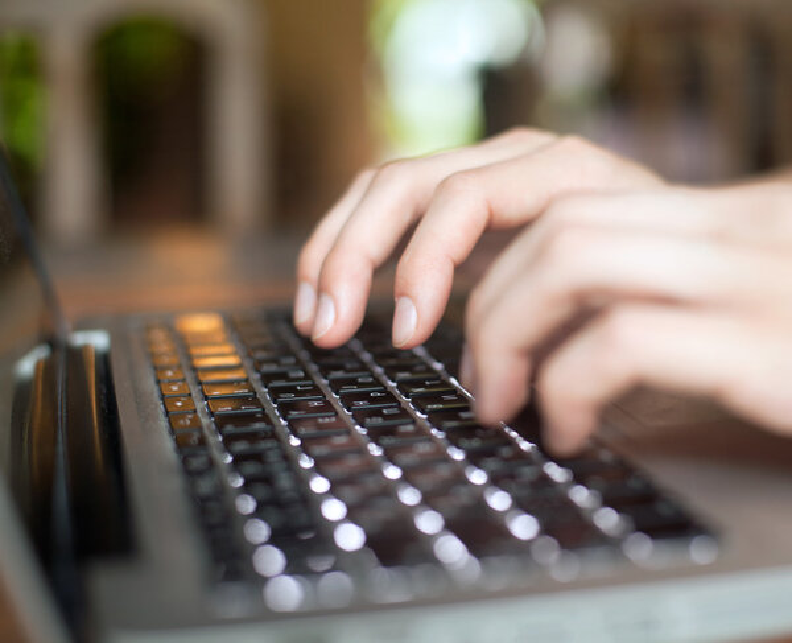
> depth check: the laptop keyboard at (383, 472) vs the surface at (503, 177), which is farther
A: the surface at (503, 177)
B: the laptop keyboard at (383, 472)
A
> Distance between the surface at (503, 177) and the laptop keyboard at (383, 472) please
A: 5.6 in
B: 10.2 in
A
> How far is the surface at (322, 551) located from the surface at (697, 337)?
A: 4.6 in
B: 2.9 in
A
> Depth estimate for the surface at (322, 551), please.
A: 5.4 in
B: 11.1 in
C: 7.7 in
B
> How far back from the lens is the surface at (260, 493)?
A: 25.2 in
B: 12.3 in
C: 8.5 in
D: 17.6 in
B
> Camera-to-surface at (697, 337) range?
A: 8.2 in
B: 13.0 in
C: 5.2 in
B
